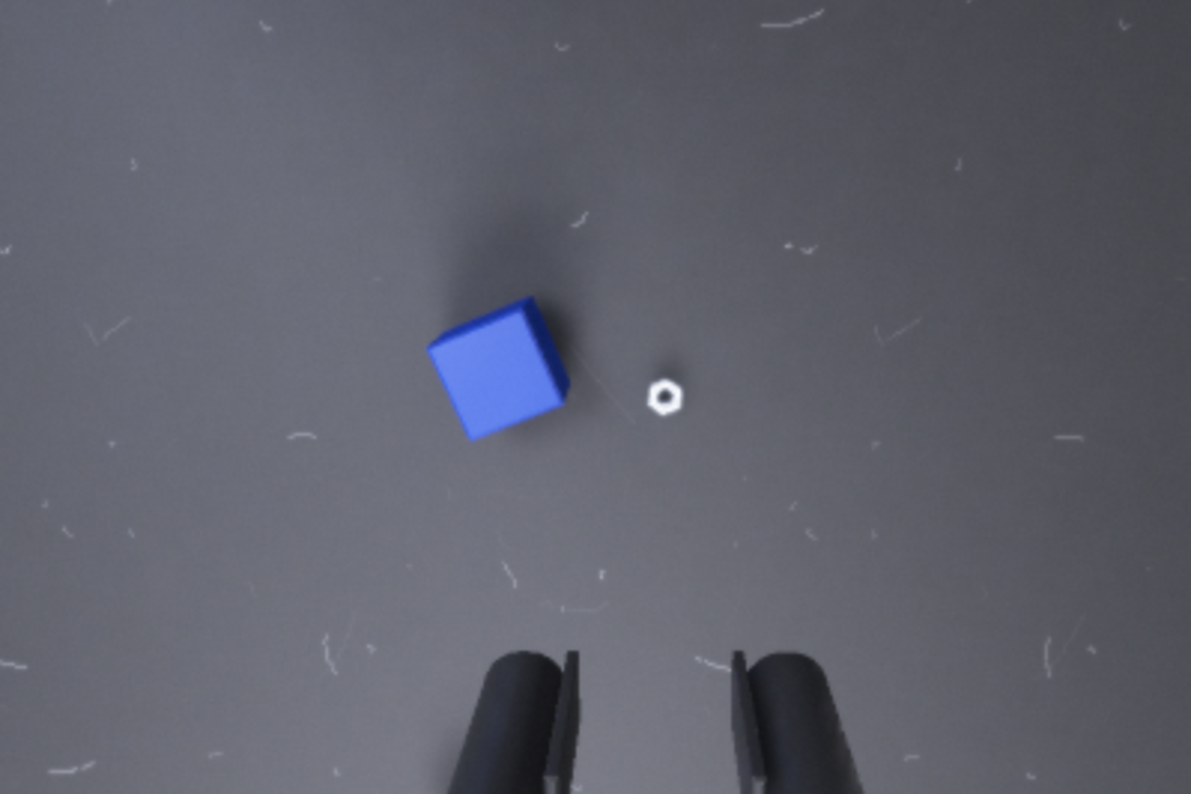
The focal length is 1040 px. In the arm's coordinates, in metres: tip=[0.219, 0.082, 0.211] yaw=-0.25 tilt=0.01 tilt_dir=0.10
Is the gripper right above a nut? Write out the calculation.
Nut: pixel (658, 404)
Spot straight below the gripper: (651, 350)
Error right in the image ~ 0.003 m
Error up in the image ~ -0.023 m
Image right, in the arm's axes = (cos(yaw), sin(yaw)) = (cos(-0.25), sin(-0.25)) = (0.969, -0.247)
Image up, in the arm's axes = (-sin(yaw), cos(yaw)) = (0.247, 0.969)
Move = error right * image right + error up * image up = 0.003 * (0.969, -0.247) + (-0.023) * (0.247, 0.969) = (-0.003, -0.023) m
Goal = tip + move = (0.219, 0.082) + (-0.003, -0.023) = (0.216, 0.059) m
Distance to move = sqrt((-0.003)**2 + (-0.023)**2) = 0.023 m
Lined up (within 0.02 m)? 0.023 >= 0.02, so no
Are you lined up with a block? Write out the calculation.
Block: pixel (499, 368)
Spot straight below the gripper: (651, 350)
Error right in the image ~ -0.061 m
Error up in the image ~ 0.000 m
Image right, in the arm's axes = (cos(yaw), sin(yaw)) = (cos(-0.25), sin(-0.25)) = (0.969, -0.247)
Image up, in the arm's axes = (-sin(yaw), cos(yaw)) = (0.247, 0.969)
Move = error right * image right + error up * image up = -0.061 * (0.969, -0.247) + 0.000 * (0.247, 0.969) = (-0.059, 0.015) m
Goal = tip + move = (0.219, 0.082) + (-0.059, 0.015) = (0.160, 0.097) m
Distance to move = sqrt((-0.059)**2 + 0.015**2) = 0.061 m
Lined up (within 0.02 m)? 0.061 >= 0.02, so no
